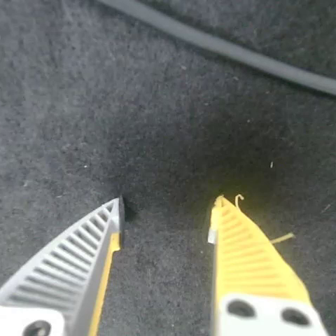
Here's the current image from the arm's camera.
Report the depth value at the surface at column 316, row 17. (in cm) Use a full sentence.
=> The surface at column 316, row 17 lies at roughly 10.0 centimeters from the camera.
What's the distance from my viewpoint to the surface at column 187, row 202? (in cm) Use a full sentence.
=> Along the camera's viewing axis, the surface at column 187, row 202 is 12.4 centimeters out.
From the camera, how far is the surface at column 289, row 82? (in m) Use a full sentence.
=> From where the picture was taken, the surface at column 289, row 82 is about 0.105 meters away.
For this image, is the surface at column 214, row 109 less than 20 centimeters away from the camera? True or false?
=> True
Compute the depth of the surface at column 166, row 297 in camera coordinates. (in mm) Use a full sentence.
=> From the viewpoint of this photo, the surface at column 166, row 297 is 154 millimeters away.
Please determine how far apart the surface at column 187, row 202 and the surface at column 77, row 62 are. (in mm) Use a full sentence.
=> Going straight from the surface at column 187, row 202 to the surface at column 77, row 62 covers 64 millimeters.
